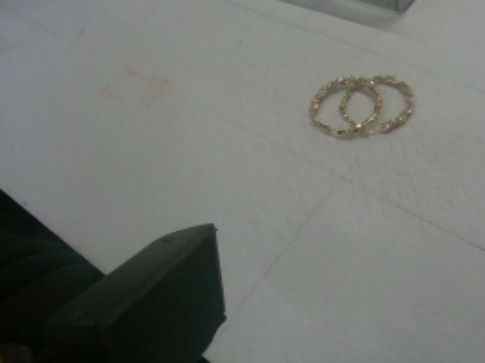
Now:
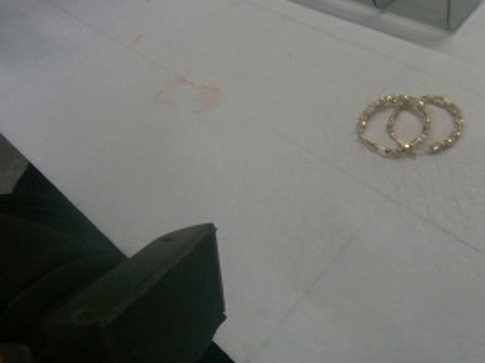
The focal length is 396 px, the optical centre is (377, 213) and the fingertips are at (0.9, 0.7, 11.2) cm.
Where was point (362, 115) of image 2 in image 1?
[314, 98]
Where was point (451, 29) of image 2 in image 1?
[400, 10]
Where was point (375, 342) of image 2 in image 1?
[334, 318]
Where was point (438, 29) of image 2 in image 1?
[388, 10]
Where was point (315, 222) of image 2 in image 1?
[270, 206]
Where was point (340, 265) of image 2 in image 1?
[297, 247]
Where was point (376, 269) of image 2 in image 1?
[333, 248]
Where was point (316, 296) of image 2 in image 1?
[275, 278]
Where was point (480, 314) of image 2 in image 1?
[435, 284]
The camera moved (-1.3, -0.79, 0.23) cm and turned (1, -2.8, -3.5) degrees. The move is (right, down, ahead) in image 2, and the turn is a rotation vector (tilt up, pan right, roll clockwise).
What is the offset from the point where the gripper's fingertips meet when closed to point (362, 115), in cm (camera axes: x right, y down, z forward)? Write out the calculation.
In image 1: (314, 98)
Lens distortion: small
Without the rotation = (314, 98) rotated by (-1, 2.8, 3.5) degrees = (341, 103)
Parallax in x = 341 - 362 = -21 px
Pixels from centre = 341 - 377 = -36 px
Depth = (focal length × move right - pixels from centre × move ahead) / parallax = (396 × (-1.3) - (-36) × 0.23) / (-21) = (-514.8 - (-8.28)) / (-21) = -506.52 / (-21) = 24.1 cm
Right of the camera = (x - centre x) × depth / focal length = (362 - 377) × 24.1 / 396 = -0.9 cm
Down from the camera = (y - centre y) × depth / focal length = (115 - 213) × 24.1 / 396 = -6.0 cm
Offset = (right, down, depth) - fingertips = (-0.9, -6.0, 24.1) - (0.9, 0.7, 11.2) = (-1.8, -6.7, 12.9) cm
Is that point where the fingertips would close? no
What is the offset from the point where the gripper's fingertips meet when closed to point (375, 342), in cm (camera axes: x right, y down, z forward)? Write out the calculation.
In image 1: (334, 318)
Lens distortion: small
Without the rotation = (334, 318) rotated by (-1, 2.8, 3.5) degrees = (347, 323)
Parallax in x = 347 - 375 = -28 px
Pixels from centre = 347 - 377 = -30 px
Depth = (focal length × move right - pixels from centre × move ahead) / parallax = (396 × (-1.3) - (-30) × 0.23) / (-28) = (-514.8 - (-6.9)) / (-28) = -507.9 / (-28) = 18.1 cm
Right of the camera = (x - centre x) × depth / focal length = (375 - 377) × 18.1 / 396 = -0.1 cm
Down from the camera = (y - centre y) × depth / focal length = (342 - 213) × 18.1 / 396 = 5.9 cm
Offset = (right, down, depth) - fingertips = (-0.1, 5.9, 18.1) - (0.9, 0.7, 11.2) = (-1.0, 5.2, 6.9) cm
Is that point where the fingertips would close? no
